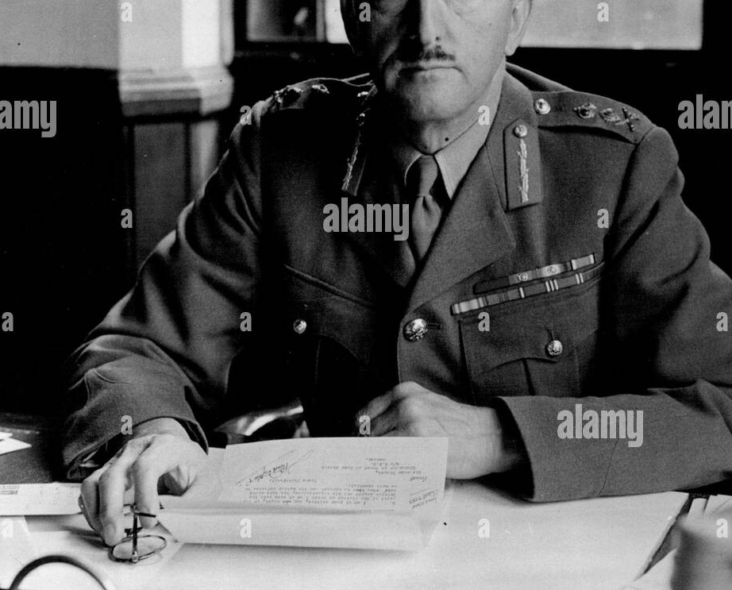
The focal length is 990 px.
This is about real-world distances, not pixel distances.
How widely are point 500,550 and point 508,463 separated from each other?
0.15m

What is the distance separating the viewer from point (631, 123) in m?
1.29

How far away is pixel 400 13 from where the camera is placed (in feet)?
4.00

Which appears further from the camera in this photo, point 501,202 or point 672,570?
point 501,202

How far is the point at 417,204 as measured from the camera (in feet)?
4.26

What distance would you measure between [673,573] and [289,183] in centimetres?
72

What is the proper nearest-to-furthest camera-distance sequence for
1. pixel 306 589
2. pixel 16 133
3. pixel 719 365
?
pixel 306 589
pixel 719 365
pixel 16 133

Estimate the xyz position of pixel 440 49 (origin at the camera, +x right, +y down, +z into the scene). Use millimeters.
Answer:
(92, -304, 1219)

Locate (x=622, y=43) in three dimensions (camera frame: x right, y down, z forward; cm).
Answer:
(38, -37, 146)

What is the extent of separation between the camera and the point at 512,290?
4.18 ft

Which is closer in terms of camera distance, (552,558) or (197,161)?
(552,558)

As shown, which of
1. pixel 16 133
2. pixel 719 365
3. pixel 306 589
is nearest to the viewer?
pixel 306 589

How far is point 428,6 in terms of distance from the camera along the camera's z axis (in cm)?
121

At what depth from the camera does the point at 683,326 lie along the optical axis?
1.18m

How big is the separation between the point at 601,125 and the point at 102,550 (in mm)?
802

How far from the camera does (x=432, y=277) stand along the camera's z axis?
1.25m

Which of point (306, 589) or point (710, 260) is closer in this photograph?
point (306, 589)

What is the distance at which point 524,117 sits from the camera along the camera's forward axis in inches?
51.8

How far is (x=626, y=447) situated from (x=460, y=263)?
0.31 meters

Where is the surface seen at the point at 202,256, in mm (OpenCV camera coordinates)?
(-224, -54, 1361)

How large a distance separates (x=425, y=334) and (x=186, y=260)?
1.14 ft

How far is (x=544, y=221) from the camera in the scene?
1.29 meters

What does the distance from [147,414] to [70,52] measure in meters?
0.73
